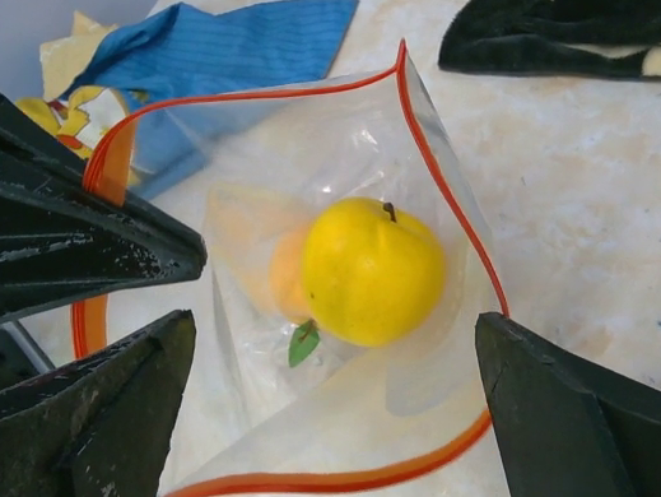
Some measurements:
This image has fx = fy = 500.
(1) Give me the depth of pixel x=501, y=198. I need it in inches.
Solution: I'd estimate 14.5 in.
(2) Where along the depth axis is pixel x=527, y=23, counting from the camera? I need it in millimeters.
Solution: I'd estimate 393 mm.
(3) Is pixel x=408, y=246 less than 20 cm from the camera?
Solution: no
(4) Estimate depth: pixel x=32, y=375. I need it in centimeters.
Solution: About 51.5 cm from the camera.
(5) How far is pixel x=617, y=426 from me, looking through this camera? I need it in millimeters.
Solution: Roughly 73 mm from the viewpoint.
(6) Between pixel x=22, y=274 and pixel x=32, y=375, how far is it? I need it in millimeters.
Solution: That's roughly 424 mm.
